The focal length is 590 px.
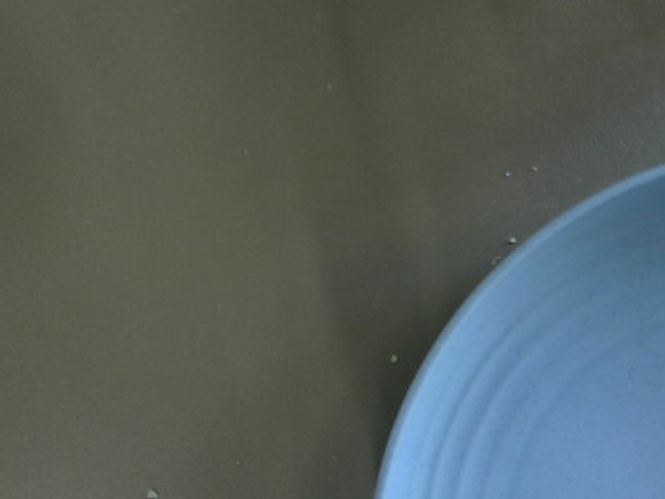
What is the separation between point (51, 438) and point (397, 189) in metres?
0.12

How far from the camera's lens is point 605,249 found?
0.551ft

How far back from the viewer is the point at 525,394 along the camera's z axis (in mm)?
172

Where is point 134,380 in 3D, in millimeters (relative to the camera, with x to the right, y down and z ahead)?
(-57, 38, 169)

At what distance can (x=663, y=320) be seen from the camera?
0.577ft

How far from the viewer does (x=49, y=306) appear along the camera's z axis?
16.7 centimetres

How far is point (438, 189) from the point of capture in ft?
0.57

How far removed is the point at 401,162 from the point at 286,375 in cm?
7.1

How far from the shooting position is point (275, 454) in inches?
6.75

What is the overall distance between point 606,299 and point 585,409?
0.03 m

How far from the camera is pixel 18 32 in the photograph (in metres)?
0.17

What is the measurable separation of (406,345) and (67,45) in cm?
12.9

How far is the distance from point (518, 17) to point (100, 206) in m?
0.13

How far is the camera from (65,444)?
167mm

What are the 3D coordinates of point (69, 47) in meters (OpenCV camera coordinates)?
(-0.074, -0.056, 0.167)

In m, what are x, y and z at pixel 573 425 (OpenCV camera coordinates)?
(0.071, 0.052, 0.175)

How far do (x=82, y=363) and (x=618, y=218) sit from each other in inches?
6.14

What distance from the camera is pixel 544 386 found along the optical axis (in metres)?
0.17
